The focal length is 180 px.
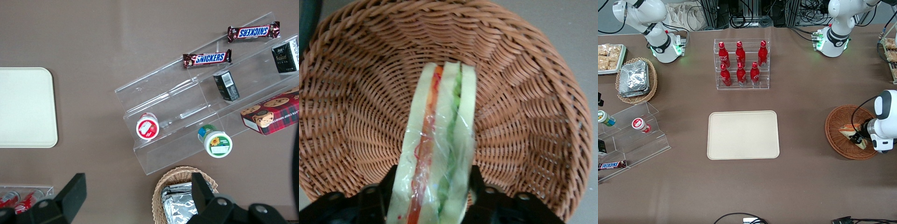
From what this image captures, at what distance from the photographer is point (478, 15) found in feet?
0.407

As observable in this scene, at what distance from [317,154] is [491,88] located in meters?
0.208

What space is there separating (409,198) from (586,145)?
14.3 centimetres

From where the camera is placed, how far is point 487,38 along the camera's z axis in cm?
14.2

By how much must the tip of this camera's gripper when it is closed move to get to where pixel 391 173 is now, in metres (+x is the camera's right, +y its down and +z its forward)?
(-0.032, -0.007, -0.023)

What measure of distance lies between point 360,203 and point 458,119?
0.082m

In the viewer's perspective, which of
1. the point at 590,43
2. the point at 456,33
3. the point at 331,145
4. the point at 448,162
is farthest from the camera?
the point at 331,145

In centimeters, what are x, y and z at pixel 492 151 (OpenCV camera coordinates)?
(4.8, 4.1, 20.0)

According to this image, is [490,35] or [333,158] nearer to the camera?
[490,35]

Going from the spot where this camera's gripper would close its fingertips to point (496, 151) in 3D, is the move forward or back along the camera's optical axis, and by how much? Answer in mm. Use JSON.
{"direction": "forward", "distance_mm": 36}

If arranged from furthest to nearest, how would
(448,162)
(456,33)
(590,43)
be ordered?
(590,43) → (456,33) → (448,162)

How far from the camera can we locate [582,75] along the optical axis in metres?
0.182

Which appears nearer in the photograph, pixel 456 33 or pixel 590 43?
pixel 456 33

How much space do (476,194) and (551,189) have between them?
0.093 metres

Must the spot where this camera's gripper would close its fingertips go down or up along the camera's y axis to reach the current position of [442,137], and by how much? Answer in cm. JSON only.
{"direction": "up", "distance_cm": 3.5}

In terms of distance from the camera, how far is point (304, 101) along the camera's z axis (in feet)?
0.585

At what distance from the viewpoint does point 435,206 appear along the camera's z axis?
0.126m

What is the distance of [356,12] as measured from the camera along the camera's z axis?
0.139 metres

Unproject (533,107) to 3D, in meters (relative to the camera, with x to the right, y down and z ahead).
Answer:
(0.078, -0.006, 0.170)

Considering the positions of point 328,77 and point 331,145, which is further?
point 331,145

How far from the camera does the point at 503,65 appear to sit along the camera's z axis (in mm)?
165

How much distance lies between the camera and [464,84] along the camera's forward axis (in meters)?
0.150

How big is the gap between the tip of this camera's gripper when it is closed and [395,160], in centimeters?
7.9

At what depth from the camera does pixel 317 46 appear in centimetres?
14.9

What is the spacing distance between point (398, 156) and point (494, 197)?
14.2 cm

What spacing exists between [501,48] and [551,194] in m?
0.143

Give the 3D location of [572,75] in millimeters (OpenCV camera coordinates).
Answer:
(90, -29, 132)
